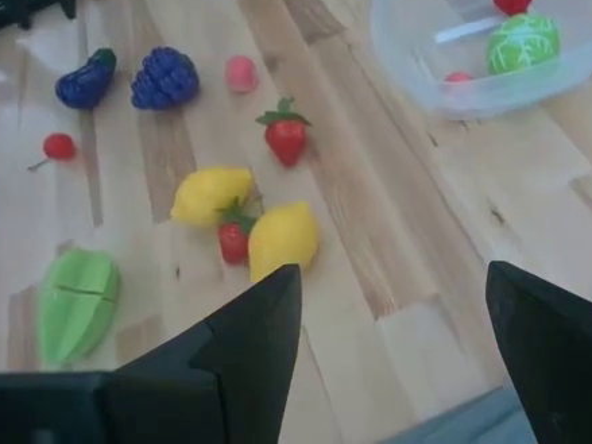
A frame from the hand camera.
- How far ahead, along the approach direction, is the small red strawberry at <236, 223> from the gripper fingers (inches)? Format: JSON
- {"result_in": 7}
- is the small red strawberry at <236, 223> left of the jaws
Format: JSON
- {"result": true}
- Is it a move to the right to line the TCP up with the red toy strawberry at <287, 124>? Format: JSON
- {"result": false}
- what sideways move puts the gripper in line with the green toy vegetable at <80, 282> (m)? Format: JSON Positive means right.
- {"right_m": -0.20}
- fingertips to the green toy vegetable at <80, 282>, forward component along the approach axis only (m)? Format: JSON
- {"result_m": 0.17}
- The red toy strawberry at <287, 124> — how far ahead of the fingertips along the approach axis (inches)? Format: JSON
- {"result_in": 9}
